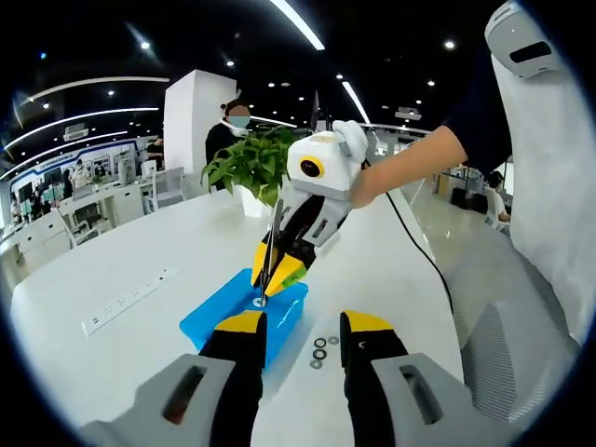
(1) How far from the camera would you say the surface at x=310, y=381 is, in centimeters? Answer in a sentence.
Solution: Measured from the camera, the surface at x=310, y=381 is 18.5 centimeters away.
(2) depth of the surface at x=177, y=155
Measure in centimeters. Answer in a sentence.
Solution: The range from the camera to the surface at x=177, y=155 is 278.3 centimeters.
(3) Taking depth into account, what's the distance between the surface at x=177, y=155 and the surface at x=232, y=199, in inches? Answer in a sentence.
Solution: From the surface at x=177, y=155 to the surface at x=232, y=199 it is 108.2 inches.
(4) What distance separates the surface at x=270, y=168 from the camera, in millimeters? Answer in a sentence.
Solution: The camera sees the surface at x=270, y=168 at a depth of 562 millimeters.
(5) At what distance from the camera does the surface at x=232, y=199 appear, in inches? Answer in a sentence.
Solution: From the viewpoint of this photo, the surface at x=232, y=199 is 39.2 inches away.
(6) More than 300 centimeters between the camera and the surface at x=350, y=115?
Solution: Yes.
